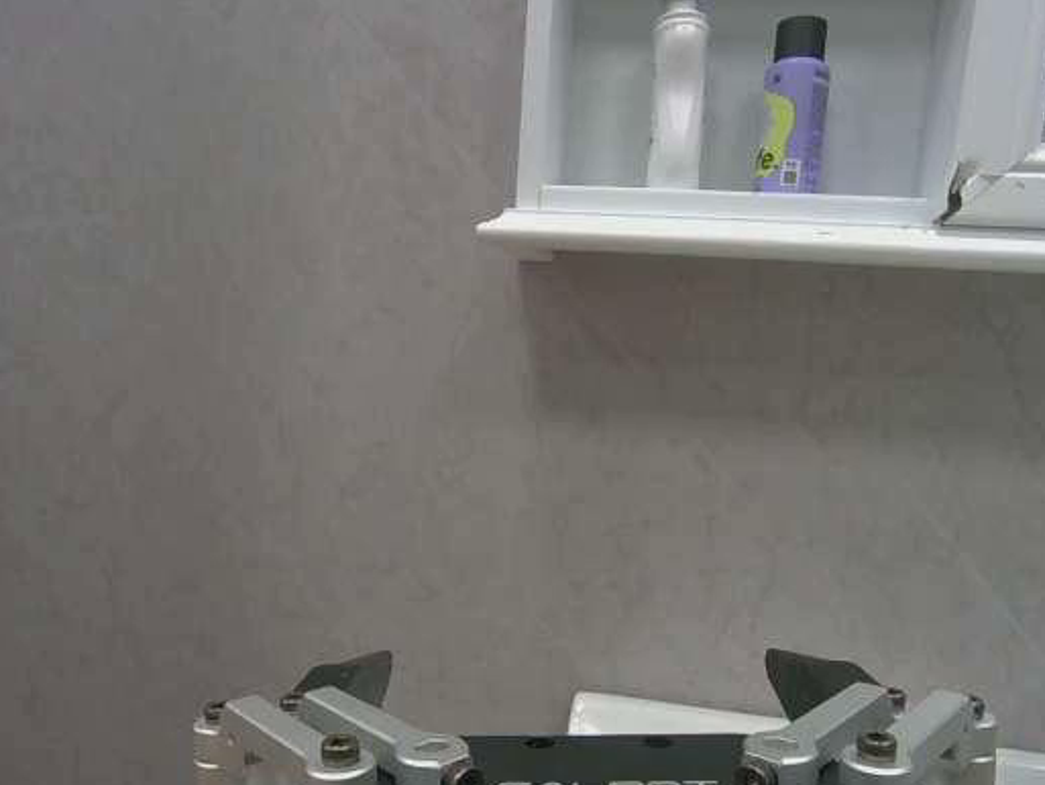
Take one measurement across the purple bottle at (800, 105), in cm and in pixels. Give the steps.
Actual size ≈ 4.0 cm
Edge pixels: (767, 102), (825, 108)
Size in the image = √((825 − 767)² + (108 − 102)²) = 58 px
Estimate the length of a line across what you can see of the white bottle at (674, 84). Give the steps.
Actual size ≈ 3.4 cm
Edge pixels: (654, 83), (702, 86)
Size in the image = √((702 − 654)² + (86 − 83)²) = 48 px
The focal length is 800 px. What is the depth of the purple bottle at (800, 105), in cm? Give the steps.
Distance = focal length × actual size / size in the image = 800 × 4.0 / 58 = 55.2 cm
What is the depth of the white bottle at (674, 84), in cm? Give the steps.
Distance = focal length × actual size / size in the image = 800 × 3.4 / 48 = 56.7 cm
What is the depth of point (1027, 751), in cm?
63.4
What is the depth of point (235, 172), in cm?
67.9
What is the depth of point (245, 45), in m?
0.661
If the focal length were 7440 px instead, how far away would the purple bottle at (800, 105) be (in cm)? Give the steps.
Distance = focal length × actual size / size in the image = 7440 × 4.0 / 58 = 513.1 cm
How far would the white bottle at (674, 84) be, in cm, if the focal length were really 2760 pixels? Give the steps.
Distance = focal length × actual size / size in the image = 2760 × 3.4 / 48 = 195.5 cm
